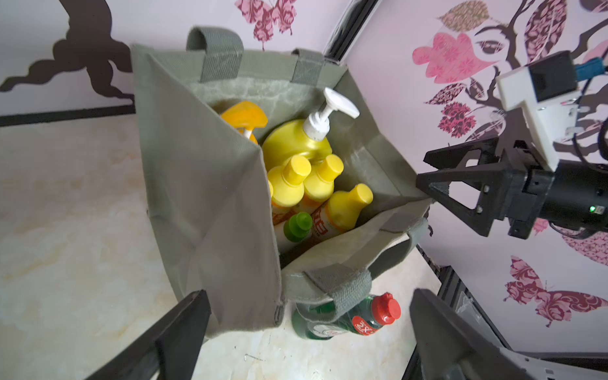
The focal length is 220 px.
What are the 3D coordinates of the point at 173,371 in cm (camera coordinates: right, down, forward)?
(-4.5, 5.8, 7.9)

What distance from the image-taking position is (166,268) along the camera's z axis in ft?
1.130

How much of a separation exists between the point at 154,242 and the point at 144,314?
94 mm

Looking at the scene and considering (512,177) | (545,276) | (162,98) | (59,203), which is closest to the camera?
(162,98)

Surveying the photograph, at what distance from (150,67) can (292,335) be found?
409 millimetres

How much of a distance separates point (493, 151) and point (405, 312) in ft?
1.409

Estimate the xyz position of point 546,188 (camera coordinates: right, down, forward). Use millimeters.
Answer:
(211, -1, 185)

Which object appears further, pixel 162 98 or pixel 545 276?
pixel 545 276

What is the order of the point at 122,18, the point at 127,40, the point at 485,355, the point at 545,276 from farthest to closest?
the point at 545,276 → the point at 127,40 → the point at 122,18 → the point at 485,355

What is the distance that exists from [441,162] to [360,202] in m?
0.127

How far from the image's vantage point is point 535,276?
22.24 inches

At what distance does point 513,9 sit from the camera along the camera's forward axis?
44.0 centimetres

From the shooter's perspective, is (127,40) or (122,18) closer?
(122,18)

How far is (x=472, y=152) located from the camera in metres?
0.274

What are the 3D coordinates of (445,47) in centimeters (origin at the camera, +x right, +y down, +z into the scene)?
(36.4, -34.3, 54.0)

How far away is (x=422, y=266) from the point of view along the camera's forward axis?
25.71 inches

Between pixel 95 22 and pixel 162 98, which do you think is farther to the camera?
pixel 95 22

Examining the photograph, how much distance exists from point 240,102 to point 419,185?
0.225m

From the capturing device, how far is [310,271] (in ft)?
0.598

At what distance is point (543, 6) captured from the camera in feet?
1.351

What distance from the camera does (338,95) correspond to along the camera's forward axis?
284 millimetres

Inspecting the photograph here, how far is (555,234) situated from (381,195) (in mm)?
542

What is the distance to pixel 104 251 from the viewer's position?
1.054 ft
